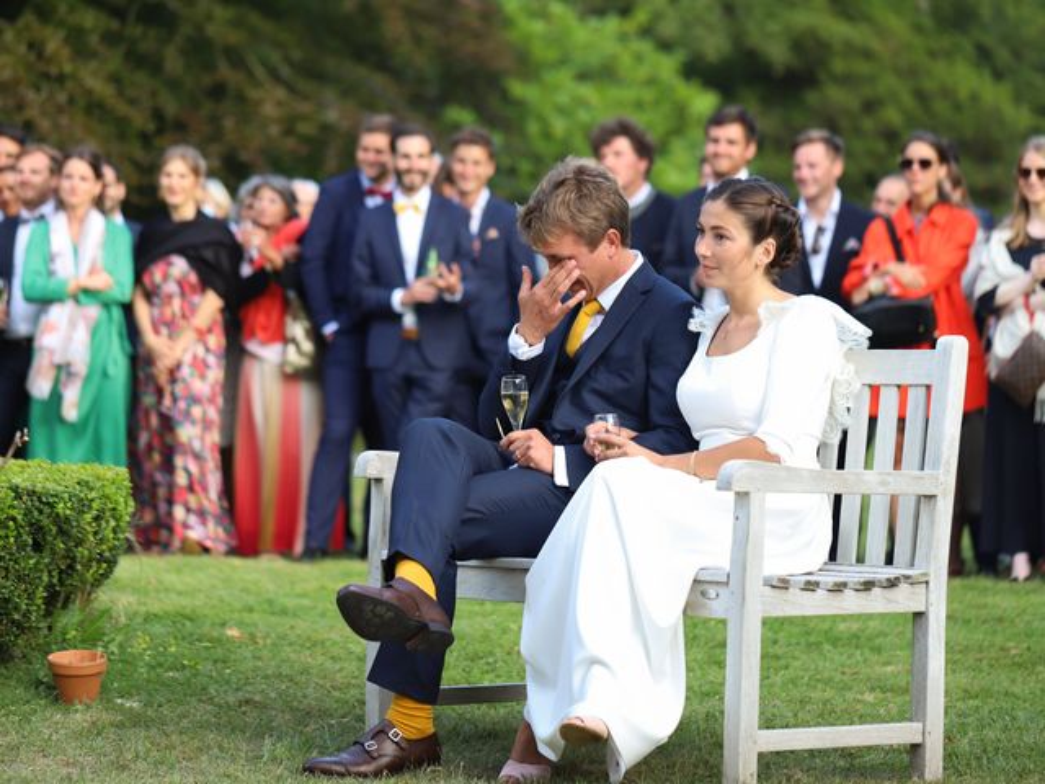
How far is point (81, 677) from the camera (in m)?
6.641
